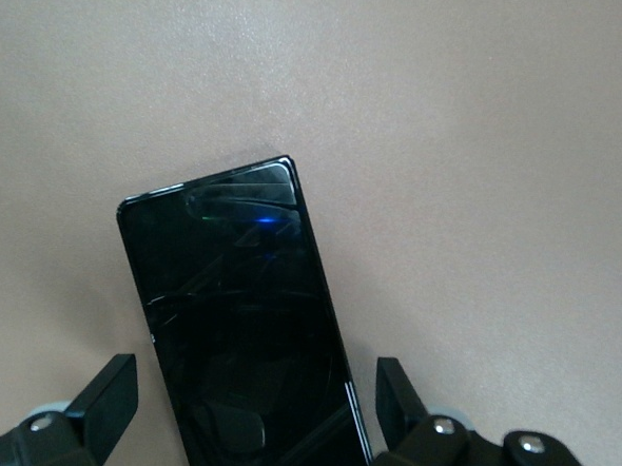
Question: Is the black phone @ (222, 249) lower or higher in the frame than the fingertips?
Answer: higher

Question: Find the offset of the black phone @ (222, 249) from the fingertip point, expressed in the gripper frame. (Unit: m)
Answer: left: 0.013 metres; up: 0.049 metres; back: 0.004 metres

